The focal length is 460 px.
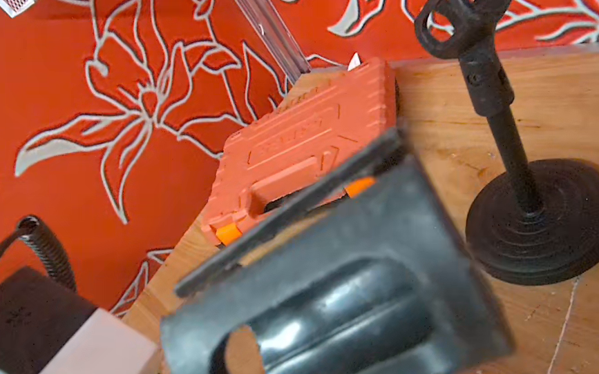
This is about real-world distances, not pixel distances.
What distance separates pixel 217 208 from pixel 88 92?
0.853 feet

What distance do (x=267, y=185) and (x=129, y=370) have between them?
478 millimetres

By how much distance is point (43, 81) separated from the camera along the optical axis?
2.124 ft

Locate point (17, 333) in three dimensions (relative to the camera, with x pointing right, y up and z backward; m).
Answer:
(-0.070, -0.034, -0.109)

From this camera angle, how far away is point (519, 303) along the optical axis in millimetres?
366

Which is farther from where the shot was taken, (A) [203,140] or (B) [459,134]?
(A) [203,140]

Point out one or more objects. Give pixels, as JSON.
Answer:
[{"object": "black plastic microphone clip", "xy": [347, 306]}]

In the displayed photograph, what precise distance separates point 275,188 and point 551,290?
32.7cm

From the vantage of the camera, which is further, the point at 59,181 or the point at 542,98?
the point at 59,181

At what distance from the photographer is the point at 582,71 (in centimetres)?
48.9

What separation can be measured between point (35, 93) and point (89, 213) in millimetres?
173

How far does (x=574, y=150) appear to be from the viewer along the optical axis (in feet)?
1.421

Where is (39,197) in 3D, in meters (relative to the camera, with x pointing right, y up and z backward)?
(-0.376, -0.015, -0.654)

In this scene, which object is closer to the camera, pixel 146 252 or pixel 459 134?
pixel 459 134

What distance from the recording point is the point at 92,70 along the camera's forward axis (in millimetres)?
687

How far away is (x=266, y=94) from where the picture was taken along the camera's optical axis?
0.881 m

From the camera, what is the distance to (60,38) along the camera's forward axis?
2.151 ft

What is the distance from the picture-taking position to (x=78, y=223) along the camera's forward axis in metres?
0.691
